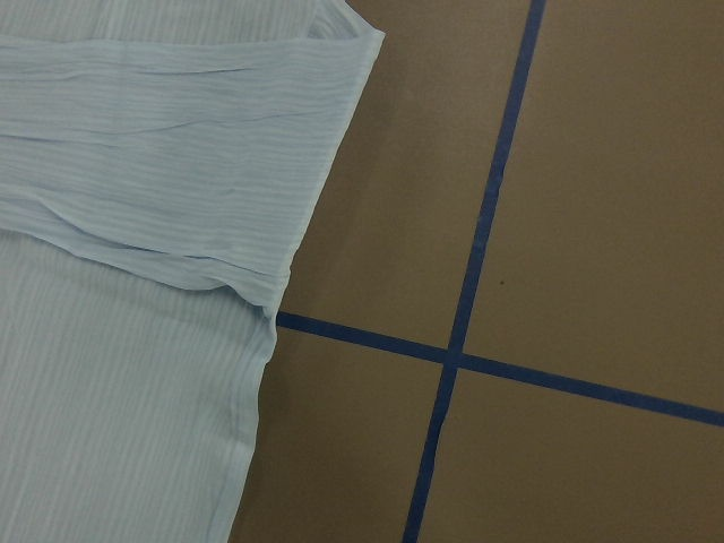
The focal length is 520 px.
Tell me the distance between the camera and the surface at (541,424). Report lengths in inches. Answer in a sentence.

The surface at (541,424) lies at roughly 14 inches from the camera.

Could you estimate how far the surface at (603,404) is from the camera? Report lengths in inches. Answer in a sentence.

The camera is separated from the surface at (603,404) by 14 inches.

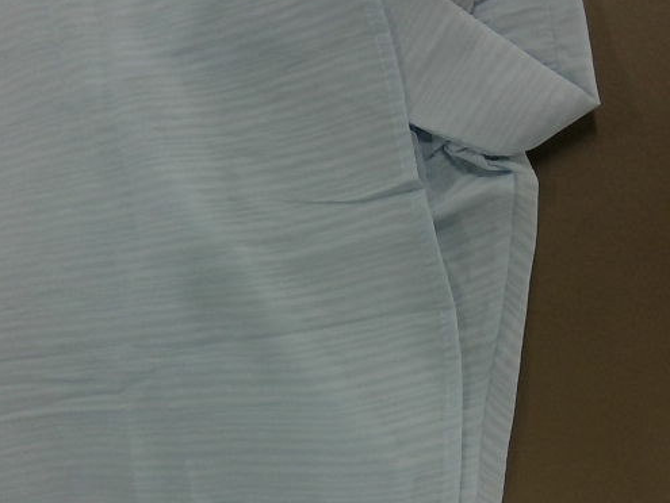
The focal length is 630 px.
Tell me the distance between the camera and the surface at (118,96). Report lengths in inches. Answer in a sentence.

The surface at (118,96) lies at roughly 13 inches from the camera.

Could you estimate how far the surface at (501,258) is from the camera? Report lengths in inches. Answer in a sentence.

The camera is separated from the surface at (501,258) by 10 inches.

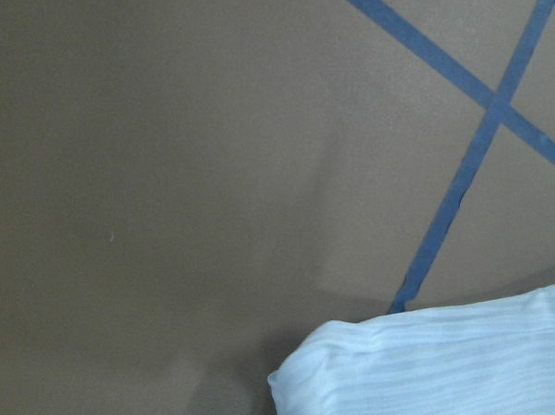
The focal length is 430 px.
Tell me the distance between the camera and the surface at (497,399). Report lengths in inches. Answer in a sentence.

The surface at (497,399) lies at roughly 8 inches from the camera.

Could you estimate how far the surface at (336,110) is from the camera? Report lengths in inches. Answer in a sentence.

The camera is separated from the surface at (336,110) by 7 inches.

